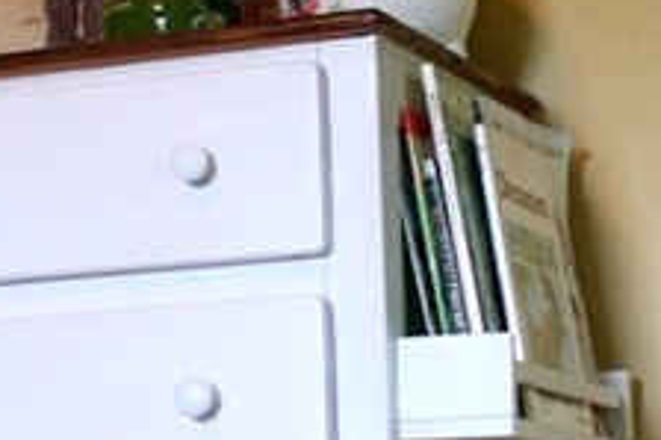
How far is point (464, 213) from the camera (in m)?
1.980
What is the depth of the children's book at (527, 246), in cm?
209.4
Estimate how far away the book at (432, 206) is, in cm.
196.1
